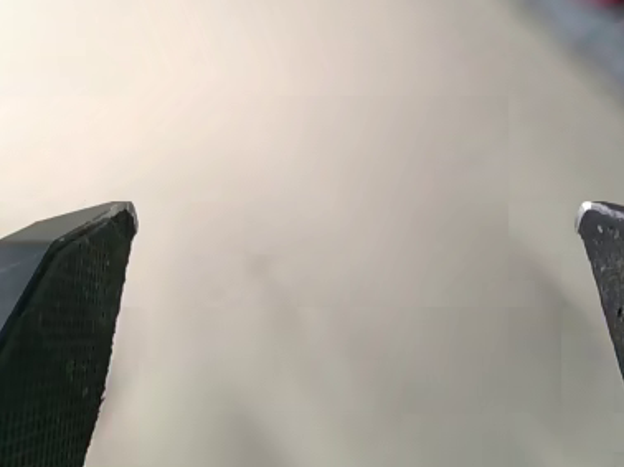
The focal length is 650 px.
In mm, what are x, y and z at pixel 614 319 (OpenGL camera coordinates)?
(44, -12, -95)

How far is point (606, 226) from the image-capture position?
0.317 ft

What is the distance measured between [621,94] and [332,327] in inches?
5.24

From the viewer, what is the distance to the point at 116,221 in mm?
94

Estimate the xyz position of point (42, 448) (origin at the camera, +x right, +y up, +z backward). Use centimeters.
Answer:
(-2.8, -2.2, -6.9)

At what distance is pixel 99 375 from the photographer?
0.087 m

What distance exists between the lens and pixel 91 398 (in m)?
0.084

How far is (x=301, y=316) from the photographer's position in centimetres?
16.9

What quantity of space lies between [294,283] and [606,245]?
91 millimetres

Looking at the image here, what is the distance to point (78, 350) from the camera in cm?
7.8

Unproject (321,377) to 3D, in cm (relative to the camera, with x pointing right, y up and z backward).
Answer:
(0.2, -3.5, -16.3)

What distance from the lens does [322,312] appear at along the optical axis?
171mm

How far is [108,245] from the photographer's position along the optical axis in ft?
0.295

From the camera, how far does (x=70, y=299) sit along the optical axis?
0.244 ft
